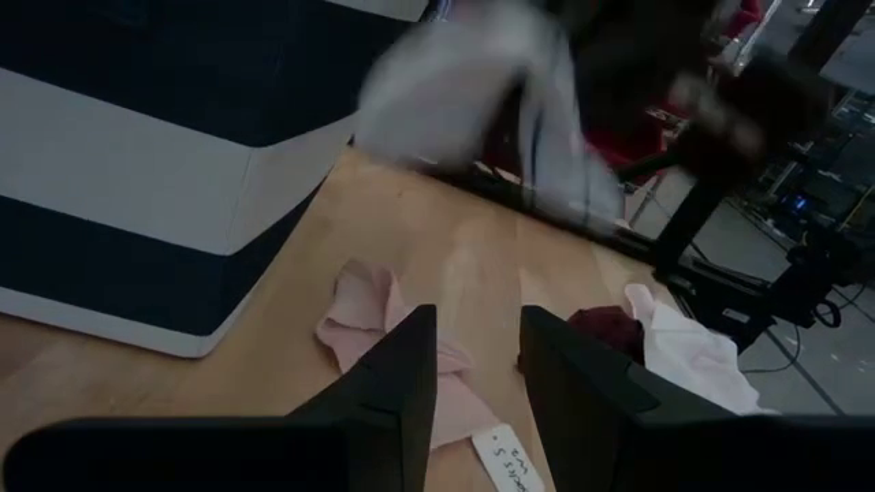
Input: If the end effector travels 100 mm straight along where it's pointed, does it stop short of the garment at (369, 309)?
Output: Yes.
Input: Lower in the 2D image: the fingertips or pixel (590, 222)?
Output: The fingertips.
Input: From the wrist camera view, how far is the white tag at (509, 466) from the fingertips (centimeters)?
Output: ~22.3 cm.
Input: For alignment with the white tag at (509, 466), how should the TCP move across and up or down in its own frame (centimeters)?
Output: 3.5 cm right and 17.9 cm down.
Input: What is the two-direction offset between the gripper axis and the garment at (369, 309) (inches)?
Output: 2.8 in left and 4.7 in down.
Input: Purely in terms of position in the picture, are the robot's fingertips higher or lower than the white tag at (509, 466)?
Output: Higher.
